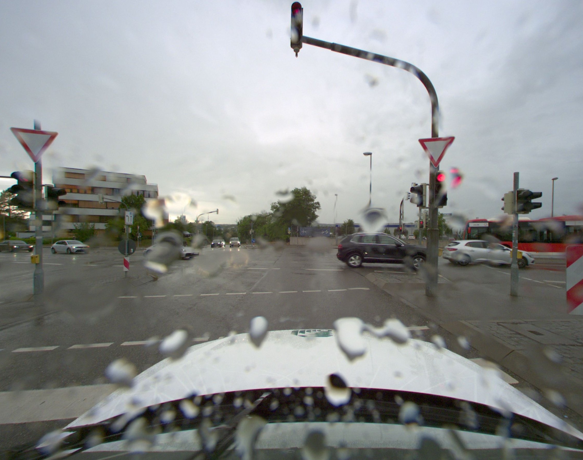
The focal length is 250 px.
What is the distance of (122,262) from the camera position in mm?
9052

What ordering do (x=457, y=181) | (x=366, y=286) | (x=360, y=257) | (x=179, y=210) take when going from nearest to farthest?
1. (x=457, y=181)
2. (x=366, y=286)
3. (x=360, y=257)
4. (x=179, y=210)

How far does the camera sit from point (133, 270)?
30.7 ft

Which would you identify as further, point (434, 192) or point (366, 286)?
point (366, 286)

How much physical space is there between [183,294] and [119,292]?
2002mm

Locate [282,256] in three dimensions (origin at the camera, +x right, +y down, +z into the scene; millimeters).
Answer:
(-602, 2066, 19562)

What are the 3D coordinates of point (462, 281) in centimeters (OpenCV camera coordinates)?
(588, 175, 817)

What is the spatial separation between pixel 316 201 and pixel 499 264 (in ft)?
160

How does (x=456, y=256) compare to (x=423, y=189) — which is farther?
(x=456, y=256)

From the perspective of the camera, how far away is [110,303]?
887 centimetres

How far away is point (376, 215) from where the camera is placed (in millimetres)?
19360

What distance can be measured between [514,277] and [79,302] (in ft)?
28.2

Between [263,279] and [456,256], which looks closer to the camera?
[263,279]

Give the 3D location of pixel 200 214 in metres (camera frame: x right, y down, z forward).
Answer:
(-14.22, -2.48, 41.05)

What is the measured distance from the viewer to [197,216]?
43.6 m

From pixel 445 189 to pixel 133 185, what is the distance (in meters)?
70.8

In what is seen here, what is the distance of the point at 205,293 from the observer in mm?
7040

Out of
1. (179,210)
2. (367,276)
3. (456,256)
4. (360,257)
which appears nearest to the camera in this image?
(367,276)

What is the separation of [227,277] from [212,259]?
9757 mm

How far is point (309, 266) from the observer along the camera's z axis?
41.0 feet

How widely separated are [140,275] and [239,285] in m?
4.07

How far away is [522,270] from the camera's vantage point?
2792 millimetres

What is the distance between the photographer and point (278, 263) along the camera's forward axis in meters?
14.9
